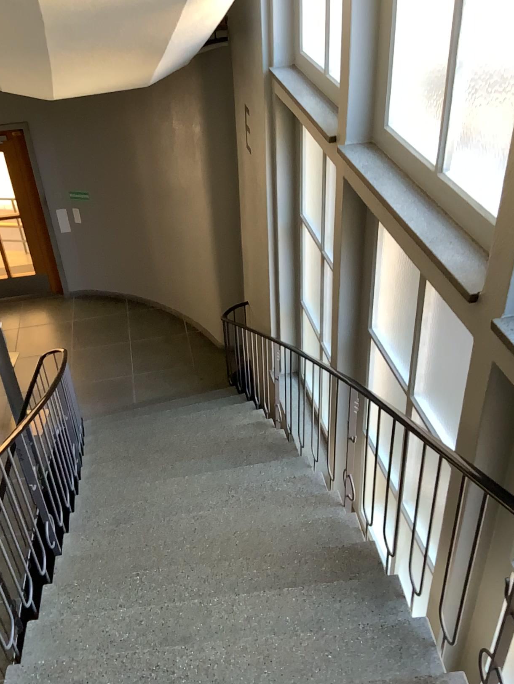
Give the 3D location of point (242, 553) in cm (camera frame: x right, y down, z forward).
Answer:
(-7, 106, 344)

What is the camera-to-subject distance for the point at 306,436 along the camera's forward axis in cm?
481

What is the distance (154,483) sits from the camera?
4.59m

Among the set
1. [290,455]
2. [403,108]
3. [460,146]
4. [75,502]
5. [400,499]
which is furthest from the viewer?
[290,455]

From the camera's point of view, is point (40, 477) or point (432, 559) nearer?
point (432, 559)

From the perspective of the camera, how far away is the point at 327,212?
3.97 meters

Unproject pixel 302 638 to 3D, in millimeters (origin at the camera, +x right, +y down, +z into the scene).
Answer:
(176, 1146, 2661)

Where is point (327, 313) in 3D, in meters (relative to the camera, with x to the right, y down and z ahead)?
(0.45, -0.18, 4.31)

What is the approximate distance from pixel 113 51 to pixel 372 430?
2.77m

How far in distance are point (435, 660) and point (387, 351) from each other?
1.80 metres

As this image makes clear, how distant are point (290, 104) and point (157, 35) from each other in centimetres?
98

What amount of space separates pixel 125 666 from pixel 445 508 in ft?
4.39

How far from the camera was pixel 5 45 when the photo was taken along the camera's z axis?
13.0 ft

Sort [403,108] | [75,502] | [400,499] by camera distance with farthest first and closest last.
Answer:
[75,502], [403,108], [400,499]

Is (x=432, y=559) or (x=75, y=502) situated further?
(x=75, y=502)

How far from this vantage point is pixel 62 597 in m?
3.10

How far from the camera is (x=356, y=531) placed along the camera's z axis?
3608 millimetres

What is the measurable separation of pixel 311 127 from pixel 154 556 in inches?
104

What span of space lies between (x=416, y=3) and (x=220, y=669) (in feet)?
9.73

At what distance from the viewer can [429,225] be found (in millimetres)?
2794

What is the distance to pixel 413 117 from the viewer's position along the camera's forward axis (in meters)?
3.18

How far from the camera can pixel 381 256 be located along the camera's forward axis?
3.91 meters

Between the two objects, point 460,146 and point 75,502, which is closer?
point 460,146
